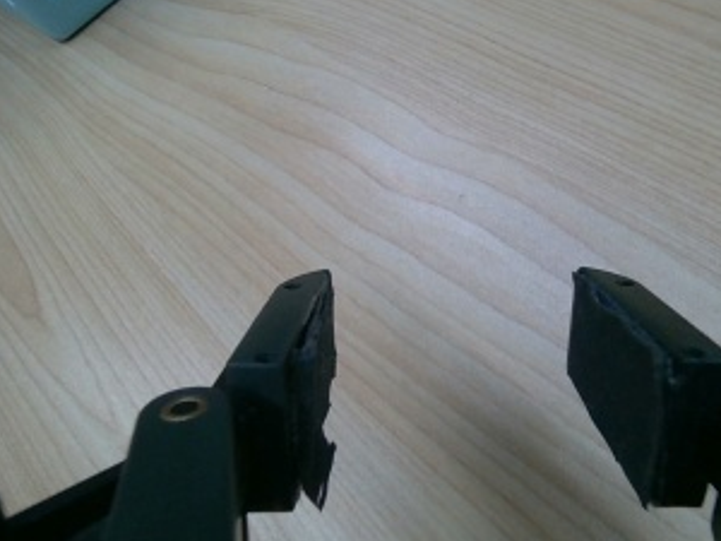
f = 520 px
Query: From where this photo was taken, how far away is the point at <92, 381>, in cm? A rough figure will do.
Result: around 16 centimetres
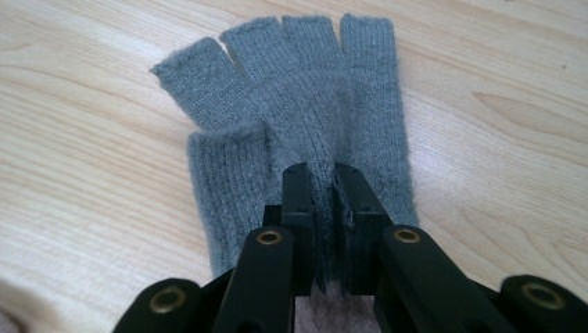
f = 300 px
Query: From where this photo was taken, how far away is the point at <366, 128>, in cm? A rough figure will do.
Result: around 12 centimetres
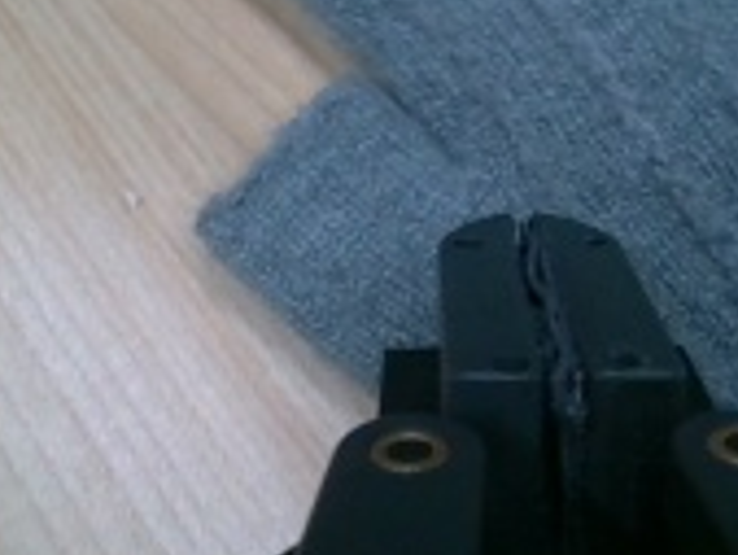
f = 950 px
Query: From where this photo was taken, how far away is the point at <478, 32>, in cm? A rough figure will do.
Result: around 11 centimetres
